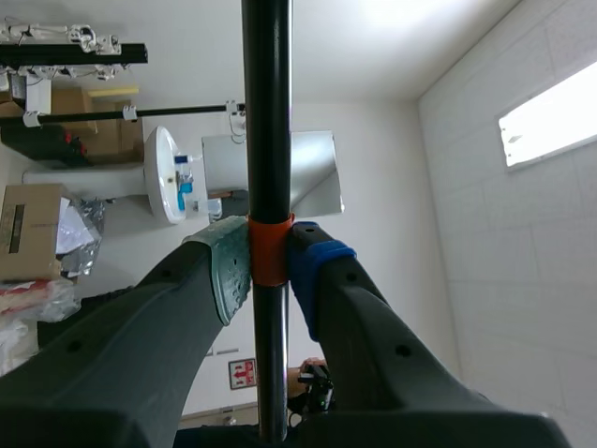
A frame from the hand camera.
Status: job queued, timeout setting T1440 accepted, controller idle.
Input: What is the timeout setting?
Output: The timeout setting is T1440.
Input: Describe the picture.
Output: A gripper with two dark fingers holds a black pole at an orange band, in a white-walled room with a sink, a mirror, boxes and a bright ceiling light.
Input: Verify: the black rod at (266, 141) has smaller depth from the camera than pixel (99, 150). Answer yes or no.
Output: Yes
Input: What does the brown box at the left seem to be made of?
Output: It seems to be made of cardboard.
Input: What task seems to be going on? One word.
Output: Grasping
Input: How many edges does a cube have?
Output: Twelve edges
